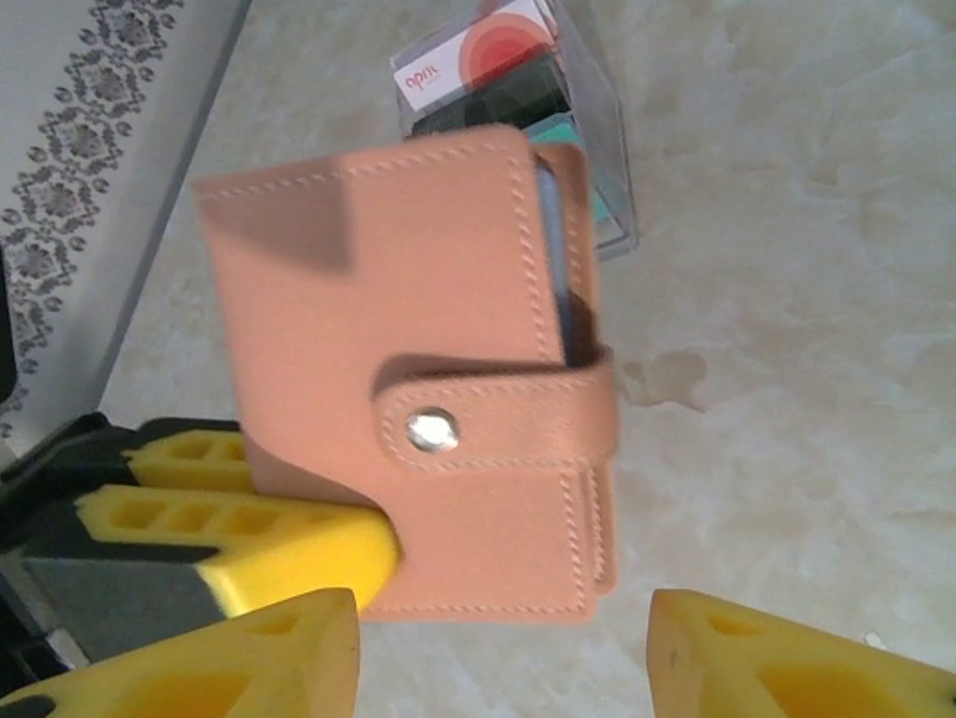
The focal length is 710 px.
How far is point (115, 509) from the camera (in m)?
0.148
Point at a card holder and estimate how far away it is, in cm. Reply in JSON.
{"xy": [412, 387], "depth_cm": 13.3}
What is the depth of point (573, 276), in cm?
13.4
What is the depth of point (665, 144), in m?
0.351
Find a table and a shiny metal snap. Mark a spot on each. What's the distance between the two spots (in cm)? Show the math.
Table: at (894, 280), depth ≈ 27.1 cm
Shiny metal snap: at (432, 434), depth ≈ 13.5 cm
Offset in the image plane ≈ 17.1 cm
Depth offset = 27.1 - 13.5 = 13.6 cm
Total distance = sqrt(offset in the image plane^2 + depth offset^2) = sqrt(17.1^2 + 13.6^2) = 21.8 cm
